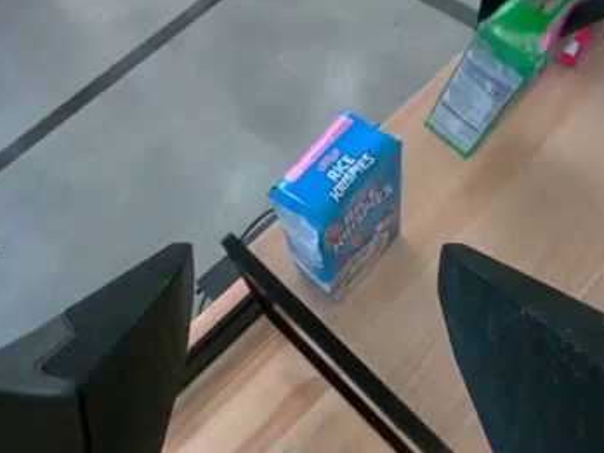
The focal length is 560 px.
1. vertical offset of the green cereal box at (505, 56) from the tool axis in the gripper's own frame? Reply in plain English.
The gripper's vertical error to the green cereal box at (505, 56), expressed in its own frame, is 0.3 inches up.
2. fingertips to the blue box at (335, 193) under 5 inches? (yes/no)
No.
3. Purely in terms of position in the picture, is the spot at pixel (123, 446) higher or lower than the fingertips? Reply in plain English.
The spot at pixel (123, 446) is lower in the picture.
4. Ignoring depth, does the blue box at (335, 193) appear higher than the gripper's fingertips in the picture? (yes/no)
Yes.
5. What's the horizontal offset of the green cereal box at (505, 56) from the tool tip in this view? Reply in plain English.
The lateral move that lines the hand up with the green cereal box at (505, 56) is 4.8 inches to the right.
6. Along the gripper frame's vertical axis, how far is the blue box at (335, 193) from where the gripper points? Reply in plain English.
The up/down offset of the blue box at (335, 193) from the tool axis, in the tool frame, is 2.4 inches down.
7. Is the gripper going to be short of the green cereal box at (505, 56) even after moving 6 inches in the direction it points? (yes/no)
Yes.
